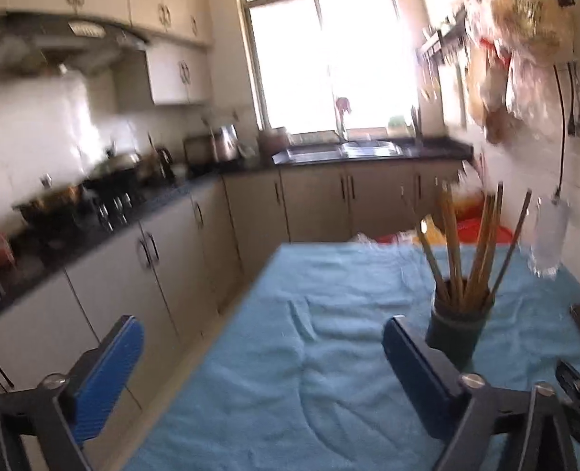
Q: Please estimate how far pixel 444,239 lies from pixel 141,278. In centimeters, please.
A: 115
Q: Work out how far pixel 141,278 is from the camera's viewpoint. In centimeters, please.
A: 105
Q: Depth of pixel 444,239 from the viewer? In centimeters, please.
A: 94
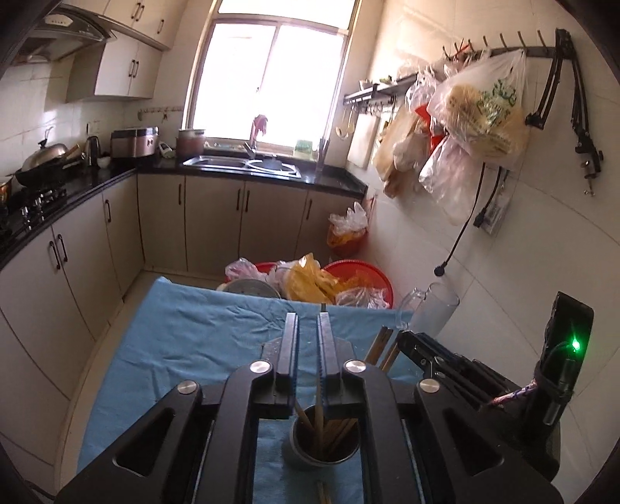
Q: Please estimate how far pixel 352,153 lies from pixel 305,439. In centimeters, please.
A: 167
Q: Work out how far pixel 352,153 is from the camera's viewpoint. In centimeters, please.
A: 156
Q: Depth of pixel 305,439 from the viewer? In centimeters, please.
A: 22
